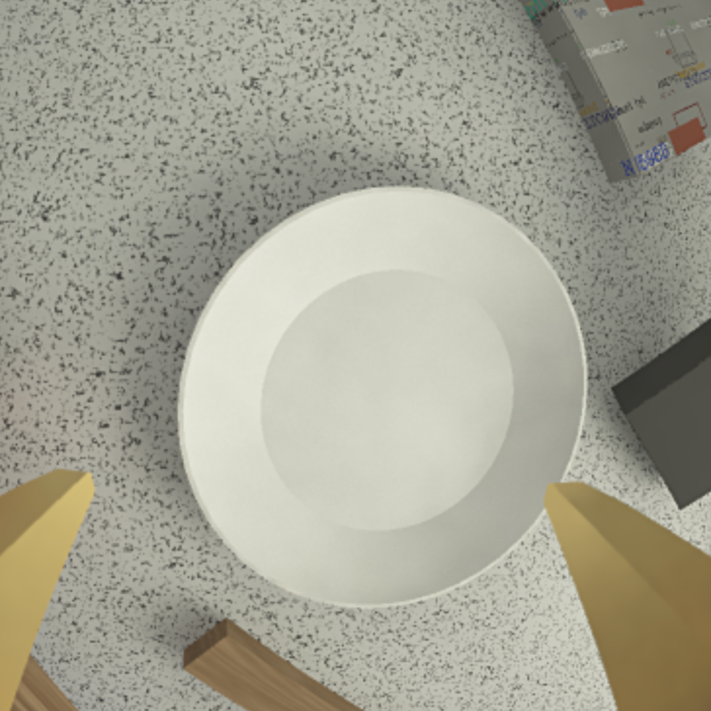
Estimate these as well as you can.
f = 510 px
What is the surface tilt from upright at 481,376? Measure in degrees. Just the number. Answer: 90
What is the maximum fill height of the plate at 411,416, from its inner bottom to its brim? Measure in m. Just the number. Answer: 0.013
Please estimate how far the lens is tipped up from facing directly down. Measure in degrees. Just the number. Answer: 17
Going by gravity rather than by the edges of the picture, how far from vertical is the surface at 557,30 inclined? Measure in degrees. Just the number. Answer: 1
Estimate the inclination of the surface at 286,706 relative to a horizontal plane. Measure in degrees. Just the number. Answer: 0
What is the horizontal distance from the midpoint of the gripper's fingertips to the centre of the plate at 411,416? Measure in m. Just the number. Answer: 0.040
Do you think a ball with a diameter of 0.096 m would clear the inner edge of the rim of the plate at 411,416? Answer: Yes
